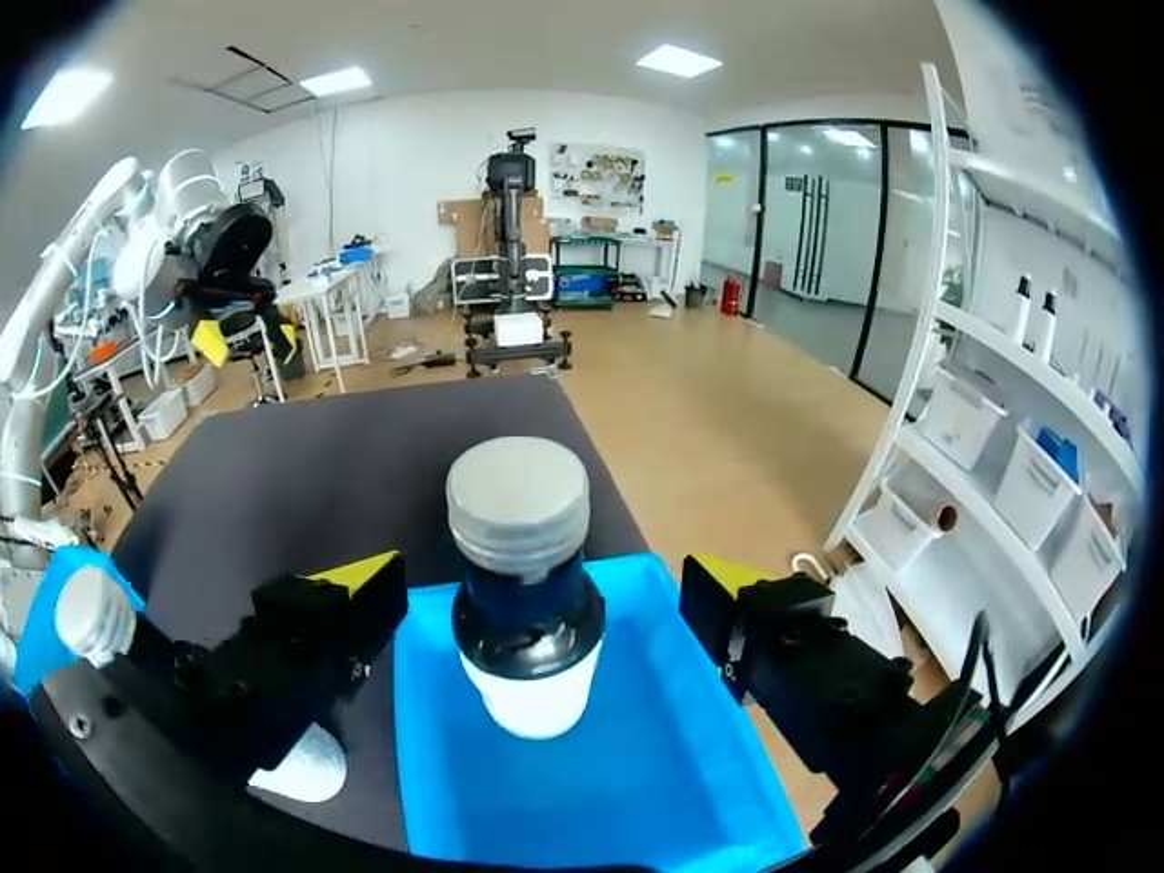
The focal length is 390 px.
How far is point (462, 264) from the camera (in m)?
3.18
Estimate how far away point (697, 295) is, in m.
3.88
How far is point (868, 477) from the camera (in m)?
0.98
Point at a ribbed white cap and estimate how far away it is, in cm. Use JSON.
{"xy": [515, 490], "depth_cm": 9.9}
